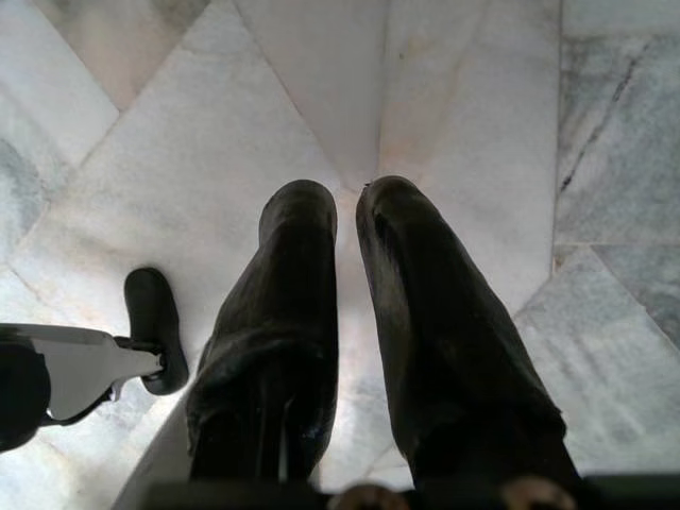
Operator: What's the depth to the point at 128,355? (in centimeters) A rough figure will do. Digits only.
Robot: 51
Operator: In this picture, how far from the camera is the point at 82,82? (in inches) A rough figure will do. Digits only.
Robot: 25
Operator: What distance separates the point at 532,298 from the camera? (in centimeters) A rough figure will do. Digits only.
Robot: 63
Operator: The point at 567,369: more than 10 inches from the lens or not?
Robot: Yes
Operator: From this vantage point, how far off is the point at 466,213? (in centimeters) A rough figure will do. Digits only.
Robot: 62
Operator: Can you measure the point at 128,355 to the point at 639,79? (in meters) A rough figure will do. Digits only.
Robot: 0.78
